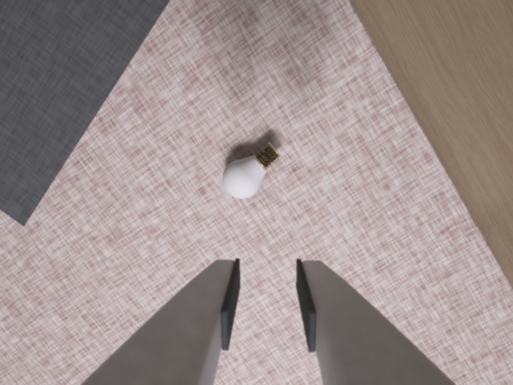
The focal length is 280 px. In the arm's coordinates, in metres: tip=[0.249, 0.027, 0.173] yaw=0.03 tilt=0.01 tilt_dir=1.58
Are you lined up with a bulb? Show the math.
Bulb: pixel (248, 173)
Where the gripper would land: (267, 204)
Offset right in the picture: about -0.016 m
Offset up in the picture: about 0.030 m
Picture right, in the arm's axes = (cos(yaw), sin(yaw)) = (cos(0.03), sin(0.03)) = (1.000, 0.030)
Picture up, in the arm's axes = (-sin(yaw), cos(yaw)) = (-0.030, 1.000)
Move = offset right * picture right + offset up * picture up = -0.016 * (1.000, 0.030) + 0.030 * (-0.030, 1.000) = (-0.017, 0.030) m
New position = tip + move = (0.249, 0.027) + (-0.017, 0.030) = (0.232, 0.057) m
Length of the move = sqrt((-0.017)^2 + 0.030^2) = 0.034 m
Lined up (within 0.02 m)? 0.034 >= 0.02, so no
